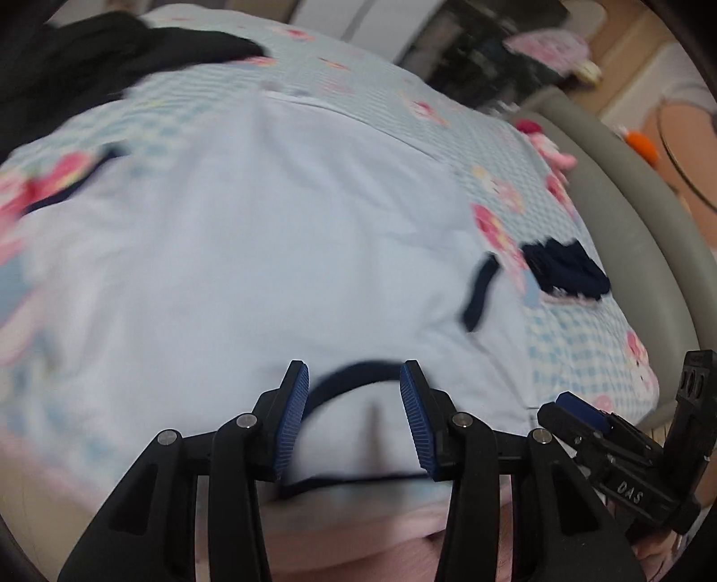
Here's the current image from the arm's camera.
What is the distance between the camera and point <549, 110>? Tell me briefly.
The camera is separated from point <549, 110> by 91.2 cm.
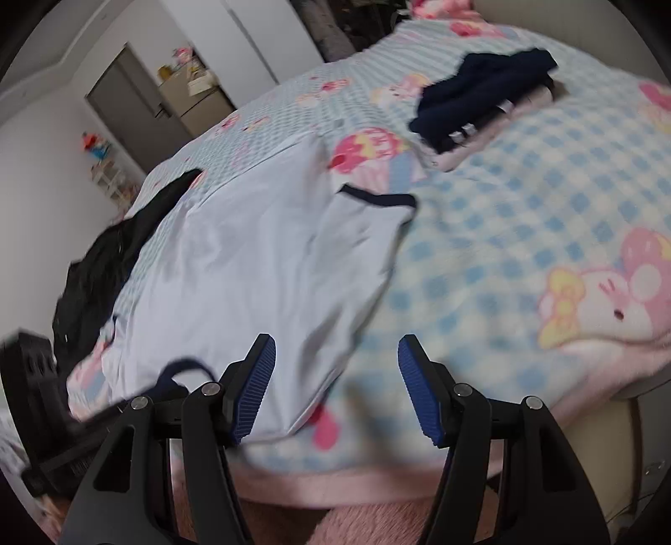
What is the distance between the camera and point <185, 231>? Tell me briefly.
The camera is separated from point <185, 231> by 44.3 cm.
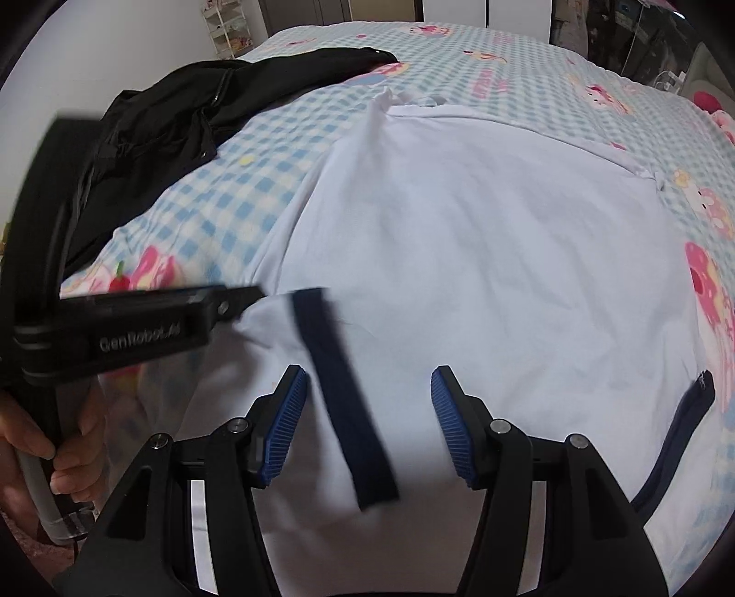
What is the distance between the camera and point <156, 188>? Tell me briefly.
The camera is separated from point <156, 188> by 25.9 cm.
